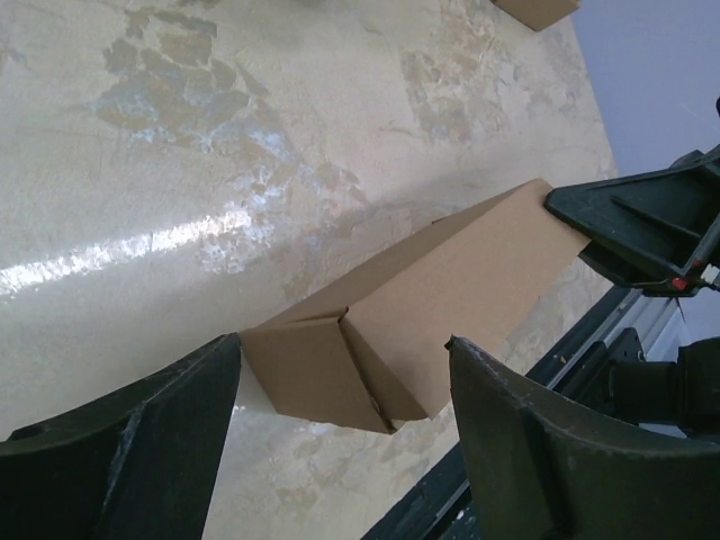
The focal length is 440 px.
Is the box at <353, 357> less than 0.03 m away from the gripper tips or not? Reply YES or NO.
YES

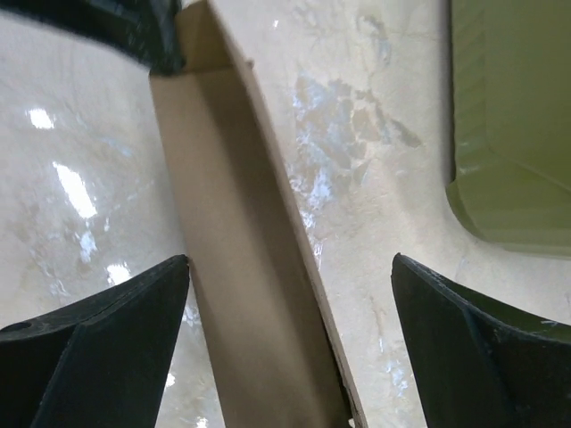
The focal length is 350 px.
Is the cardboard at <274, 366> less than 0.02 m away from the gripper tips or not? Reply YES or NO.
NO

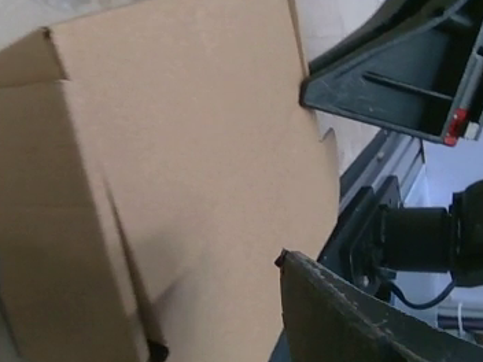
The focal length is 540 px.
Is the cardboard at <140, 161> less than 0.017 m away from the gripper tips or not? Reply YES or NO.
NO

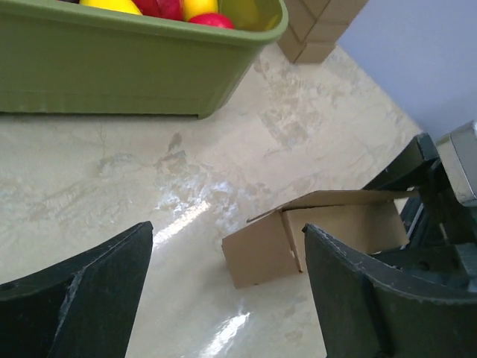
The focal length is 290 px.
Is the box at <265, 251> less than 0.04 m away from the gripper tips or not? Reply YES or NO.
NO

